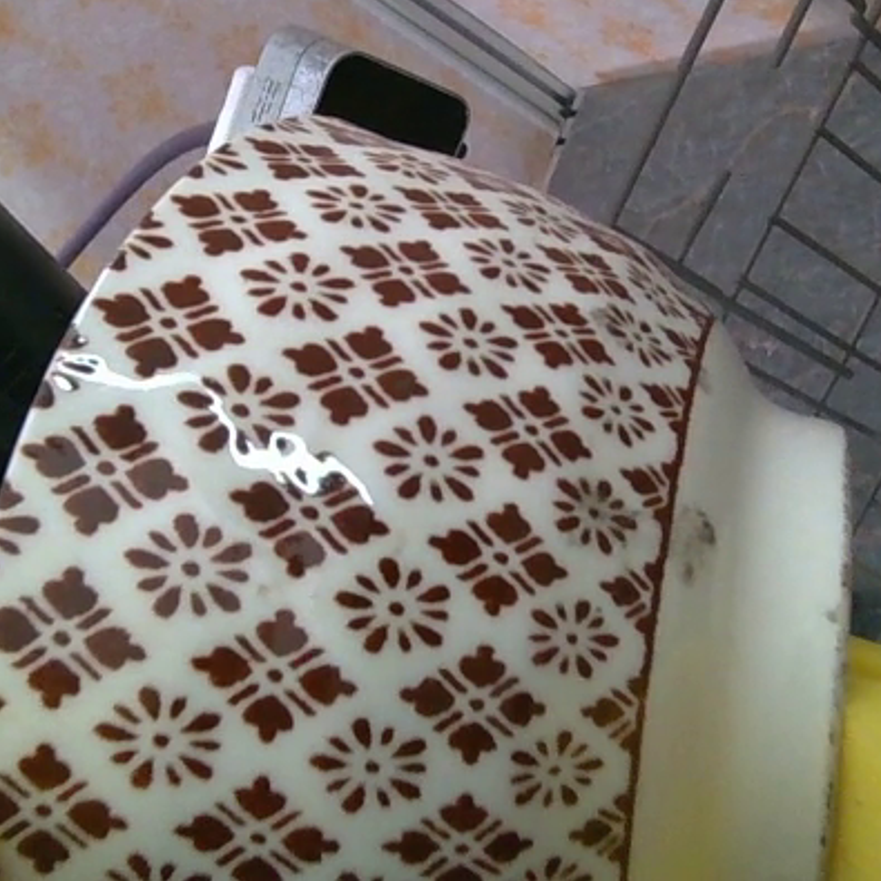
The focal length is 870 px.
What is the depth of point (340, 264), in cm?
7.7
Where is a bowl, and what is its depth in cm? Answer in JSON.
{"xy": [373, 552], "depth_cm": 6.5}
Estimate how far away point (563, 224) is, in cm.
9.2
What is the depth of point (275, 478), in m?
0.07
